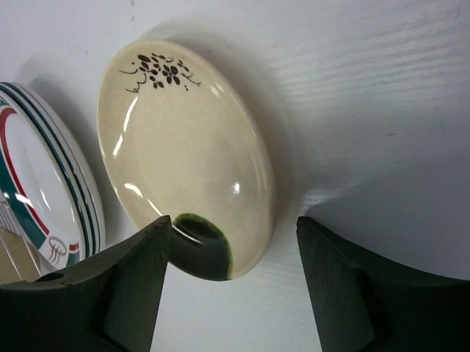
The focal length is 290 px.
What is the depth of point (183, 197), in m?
0.198
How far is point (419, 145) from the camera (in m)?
0.102
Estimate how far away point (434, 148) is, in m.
0.100
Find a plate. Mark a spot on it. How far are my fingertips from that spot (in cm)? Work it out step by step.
Where the fingertips would meet: pixel (234, 223), depth ≈ 14.9 cm
Plate: pixel (181, 144), depth ≈ 17.7 cm
Forward = object depth − fingertip depth = 17.7 − 14.9 = 2.8 cm
Right of the fingertips ≈ -3.3 cm
Down from the fingertips ≈ -4.4 cm
Straight-line distance = √(forward² + right² + down²) = √(2.8² + (-3.3)² + (-4.4)²) = 6.2 cm
